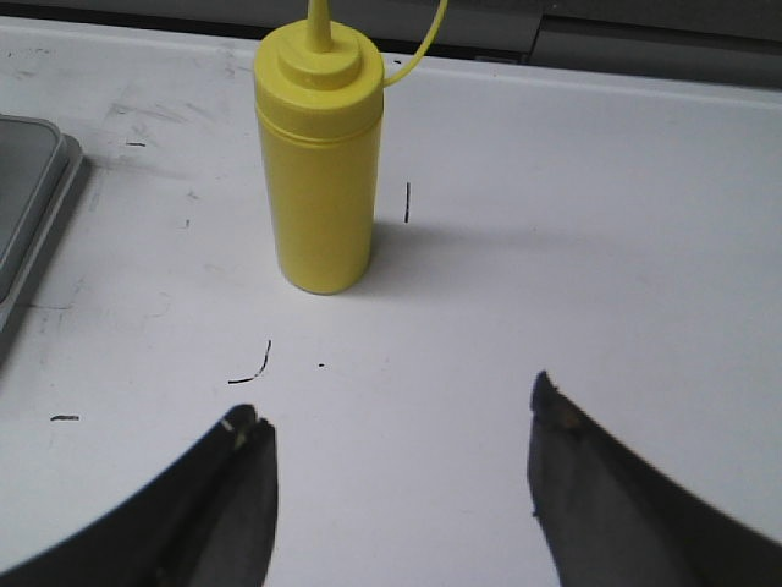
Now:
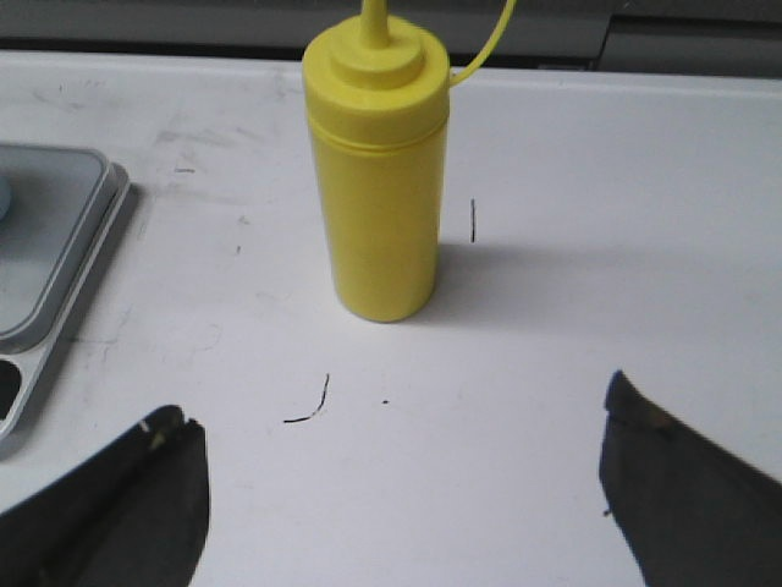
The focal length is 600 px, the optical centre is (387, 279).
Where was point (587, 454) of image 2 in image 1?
[497, 411]
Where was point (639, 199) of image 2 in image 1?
[557, 188]
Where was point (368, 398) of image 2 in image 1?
[306, 361]
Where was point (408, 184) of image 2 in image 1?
[346, 173]
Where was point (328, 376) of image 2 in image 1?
[269, 341]
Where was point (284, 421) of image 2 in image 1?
[228, 381]
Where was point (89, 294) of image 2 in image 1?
[43, 261]
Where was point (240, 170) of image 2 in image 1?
[190, 146]
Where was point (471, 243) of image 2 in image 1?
[403, 224]
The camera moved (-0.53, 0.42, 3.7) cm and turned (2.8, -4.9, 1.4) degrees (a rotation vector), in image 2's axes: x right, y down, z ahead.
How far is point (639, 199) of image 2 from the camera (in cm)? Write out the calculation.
In image 1: (557, 188)
Lens distortion: small
Without the rotation = (557, 188) rotated by (-2.8, 4.9, -1.4) degrees = (611, 211)
Parallax in x = 611 - 639 = -28 px
Pixels from centre = 611 - 387 = 224 px
Depth = (focal length * move right - pixels from centre * move ahead) / parallax = (600 * (-0.53) - 224 * 3.7) / (-28) = (-318 - 828.8) / (-28) = -1146.8 / (-28) = 41.0 cm
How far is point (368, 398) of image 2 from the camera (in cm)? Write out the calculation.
In image 1: (306, 361)
Lens distortion: small
Without the rotation = (306, 361) rotated by (-2.8, 4.9, -1.4) degrees = (360, 392)
Parallax in x = 360 - 368 = -8 px, too small to triangulate
Estimated depth: about 33.6 cm
